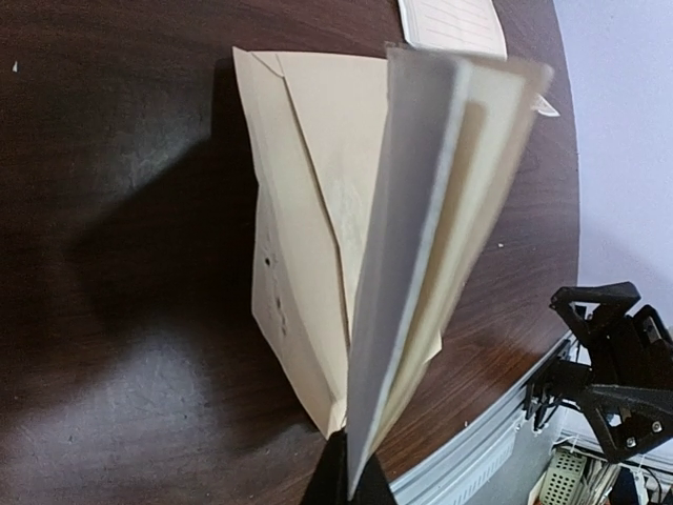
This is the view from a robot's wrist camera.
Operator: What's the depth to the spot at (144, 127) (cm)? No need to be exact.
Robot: 13 cm
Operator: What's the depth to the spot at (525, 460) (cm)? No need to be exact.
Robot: 49 cm
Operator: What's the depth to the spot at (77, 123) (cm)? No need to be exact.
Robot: 11 cm
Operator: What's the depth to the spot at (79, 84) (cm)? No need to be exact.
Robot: 10 cm
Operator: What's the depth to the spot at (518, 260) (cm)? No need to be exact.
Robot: 36 cm
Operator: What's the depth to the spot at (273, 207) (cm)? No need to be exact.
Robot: 17 cm
